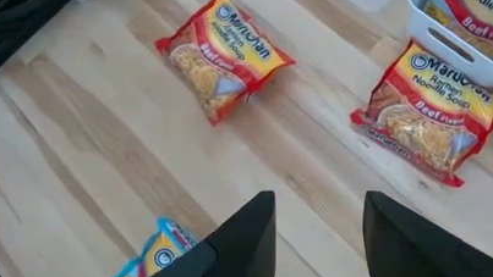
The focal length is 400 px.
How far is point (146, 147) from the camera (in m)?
0.491
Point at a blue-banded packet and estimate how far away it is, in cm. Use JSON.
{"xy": [165, 247], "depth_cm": 39.7}
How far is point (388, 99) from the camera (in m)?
0.428
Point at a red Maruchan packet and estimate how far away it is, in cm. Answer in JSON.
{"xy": [429, 116], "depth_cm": 41.4}
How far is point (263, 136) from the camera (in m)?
0.471
